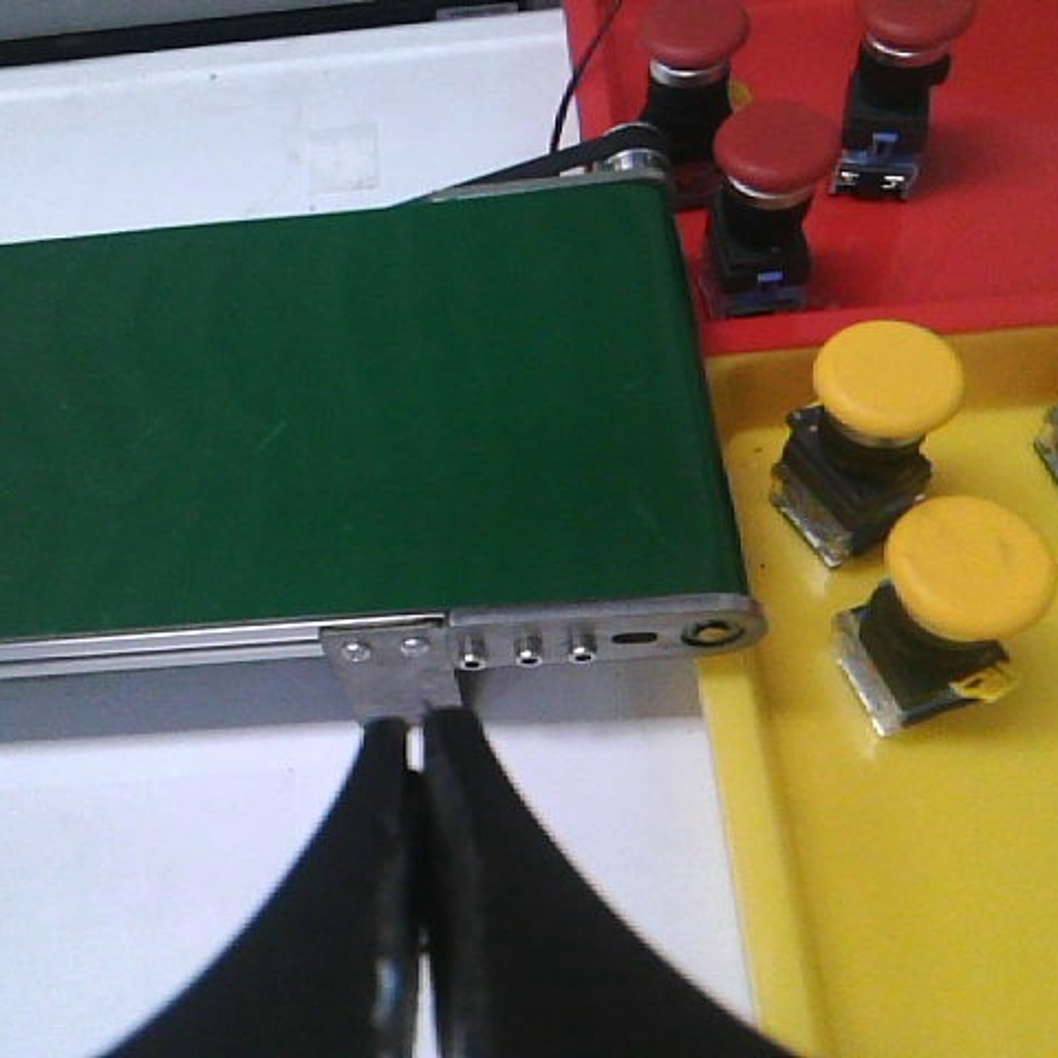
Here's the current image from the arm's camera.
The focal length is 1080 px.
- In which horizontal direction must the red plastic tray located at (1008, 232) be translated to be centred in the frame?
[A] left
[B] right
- A
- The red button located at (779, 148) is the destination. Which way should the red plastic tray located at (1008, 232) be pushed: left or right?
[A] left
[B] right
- A
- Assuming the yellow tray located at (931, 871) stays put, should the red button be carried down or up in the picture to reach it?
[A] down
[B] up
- A
